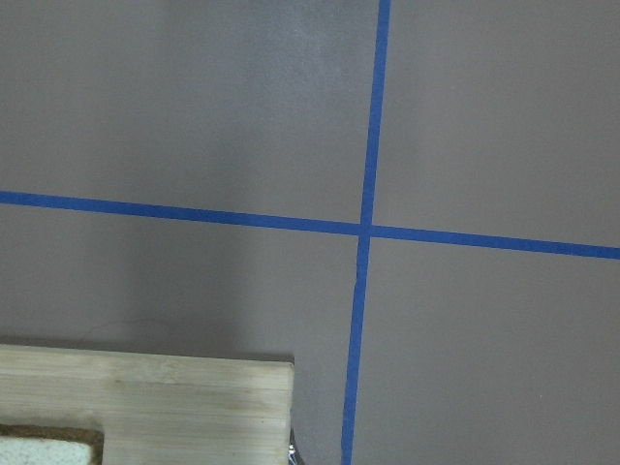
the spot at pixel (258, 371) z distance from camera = 355 mm.
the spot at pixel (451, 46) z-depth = 389 mm.
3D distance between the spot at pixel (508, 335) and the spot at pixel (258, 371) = 216 mm.
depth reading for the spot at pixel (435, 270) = 384 mm.
